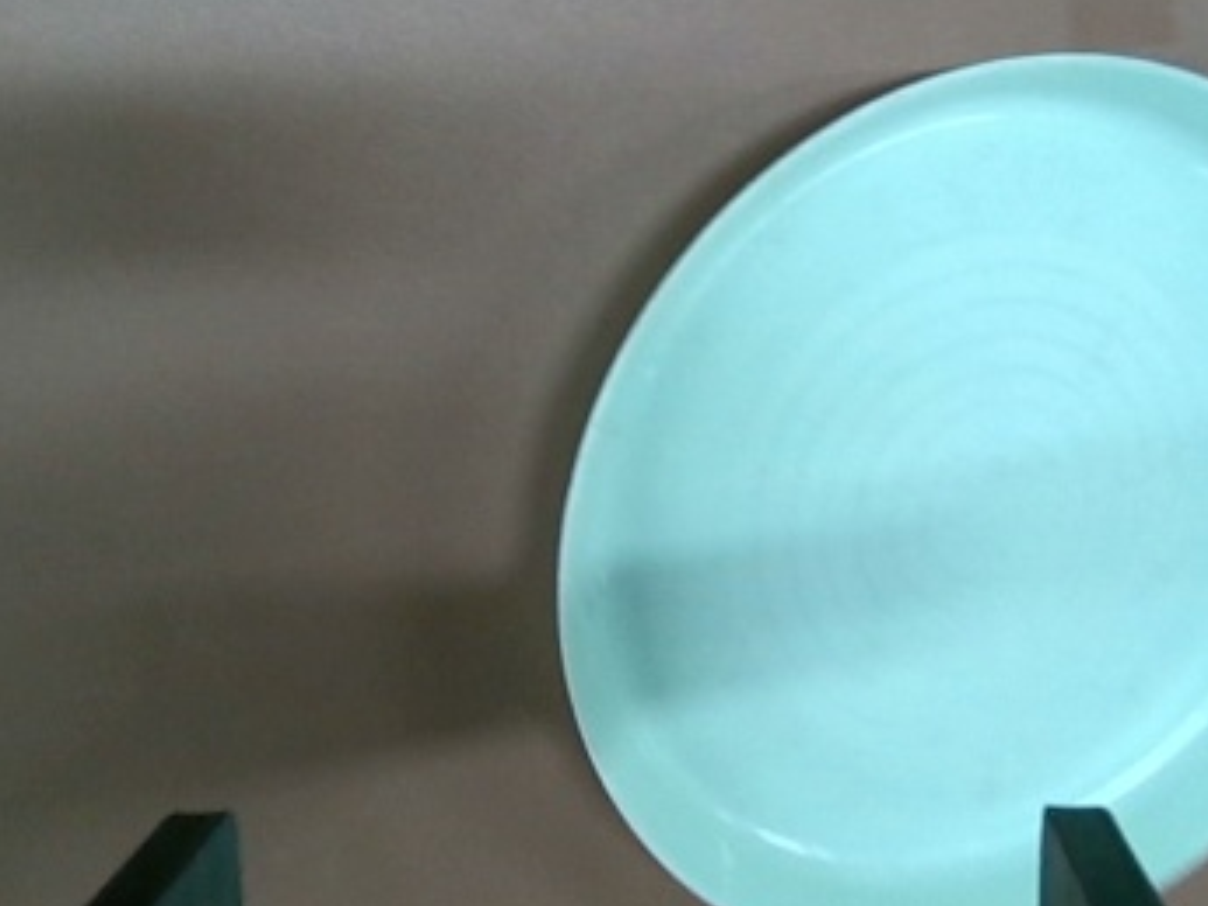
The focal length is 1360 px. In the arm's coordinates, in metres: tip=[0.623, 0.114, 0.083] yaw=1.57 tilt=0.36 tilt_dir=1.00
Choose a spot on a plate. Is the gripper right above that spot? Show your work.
Plate: pixel (999, 487)
Spot straight below the gripper: (521, 548)
Offset right in the picture ≈ 0.096 m
Offset up in the picture ≈ -0.002 m
Picture right, in the arm's axes = (cos(yaw), sin(yaw)) = (cos(1.57), sin(1.57)) = (0.001, 1.000)
Picture up, in the arm's axes = (-sin(yaw), cos(yaw)) = (-1.000, 0.001)
Move = offset right × picture right + offset up × picture up = 0.096 × (0.001, 1.000) + (-0.002) × (-1.000, 0.001) = (0.002, 0.096) m
Goal = tip + move = (0.623, 0.114) + (0.002, 0.096) = (0.625, 0.210) m
Distance to move = √(0.002² + 0.096²) = 0.096 m
Lined up (within 0.02 m)? 0.096 ≥ 0.02, so no
